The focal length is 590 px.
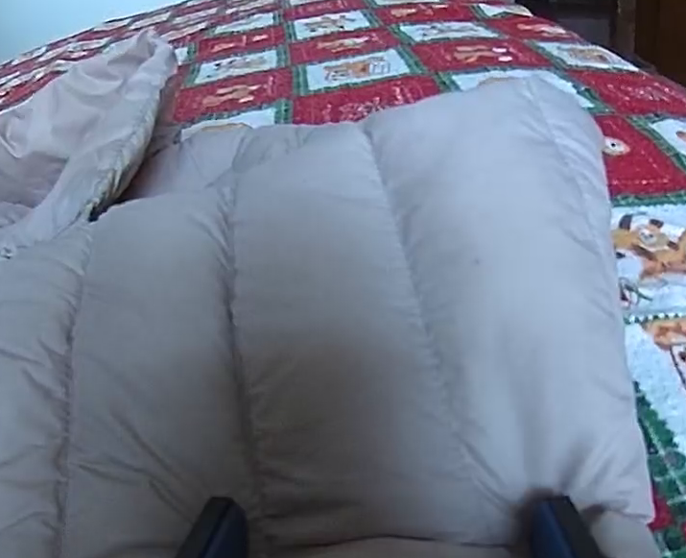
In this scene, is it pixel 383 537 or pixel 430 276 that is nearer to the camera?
pixel 383 537

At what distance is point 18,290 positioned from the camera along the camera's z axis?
152 millimetres

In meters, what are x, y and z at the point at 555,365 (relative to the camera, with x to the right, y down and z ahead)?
(0.040, 0.016, 0.107)

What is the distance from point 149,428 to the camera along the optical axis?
115 millimetres

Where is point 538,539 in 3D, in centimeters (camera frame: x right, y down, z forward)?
(3.3, 4.3, 8.9)

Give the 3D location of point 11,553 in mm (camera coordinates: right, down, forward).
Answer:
(-69, 53, 98)

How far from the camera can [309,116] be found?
369 mm

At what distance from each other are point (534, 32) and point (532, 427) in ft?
1.68

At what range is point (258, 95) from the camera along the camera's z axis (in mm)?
425

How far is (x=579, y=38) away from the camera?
1.620 ft

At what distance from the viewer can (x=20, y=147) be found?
10.30 inches

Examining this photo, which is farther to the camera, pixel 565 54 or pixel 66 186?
pixel 565 54

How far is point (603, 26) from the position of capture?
3006mm

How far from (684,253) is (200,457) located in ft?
0.64

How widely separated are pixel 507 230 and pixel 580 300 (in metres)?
0.02

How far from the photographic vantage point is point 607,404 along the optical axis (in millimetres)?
103

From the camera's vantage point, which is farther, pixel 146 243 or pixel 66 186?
pixel 66 186

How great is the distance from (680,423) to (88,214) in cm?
21.4

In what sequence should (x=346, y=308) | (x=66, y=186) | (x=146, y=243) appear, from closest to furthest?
(x=346, y=308) < (x=146, y=243) < (x=66, y=186)

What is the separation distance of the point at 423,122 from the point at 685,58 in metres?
2.58

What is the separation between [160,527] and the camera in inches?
3.99

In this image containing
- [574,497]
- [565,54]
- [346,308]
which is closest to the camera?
[574,497]

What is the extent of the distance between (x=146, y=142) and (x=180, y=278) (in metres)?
0.12
